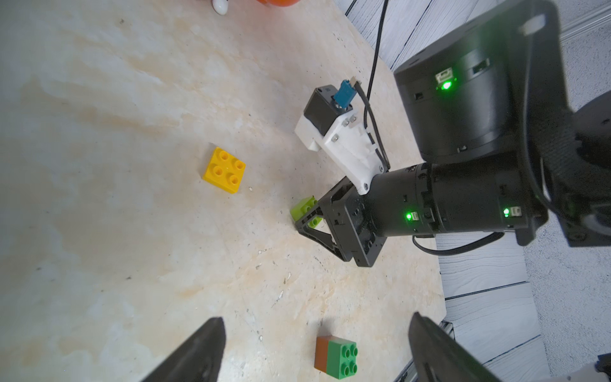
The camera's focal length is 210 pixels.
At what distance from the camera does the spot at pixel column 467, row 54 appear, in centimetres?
8.7 cm
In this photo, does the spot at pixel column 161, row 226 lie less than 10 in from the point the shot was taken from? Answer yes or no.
yes
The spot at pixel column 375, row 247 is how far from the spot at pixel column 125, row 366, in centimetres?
19.5 cm
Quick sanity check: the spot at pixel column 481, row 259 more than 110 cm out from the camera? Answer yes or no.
no
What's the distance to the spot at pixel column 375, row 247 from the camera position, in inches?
7.4 in
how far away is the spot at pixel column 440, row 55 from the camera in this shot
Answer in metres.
0.091 m
